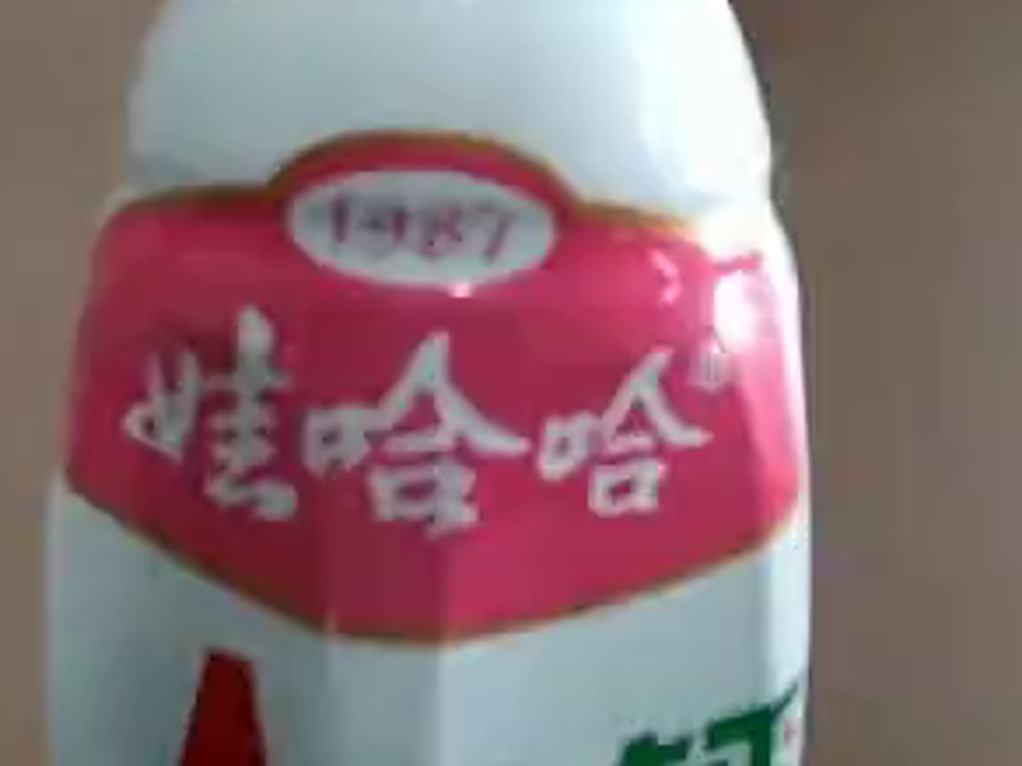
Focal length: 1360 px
Does the red label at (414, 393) come in narrower than 1.7 centimetres?
No
how far and which way, in camera directions (left/right, up/down, forward/back), is the red label at (414, 393) from the bottle at (428, 505)? Report lengths in centimeters.
0.1 centimetres left, 0.6 centimetres up and 0.1 centimetres back
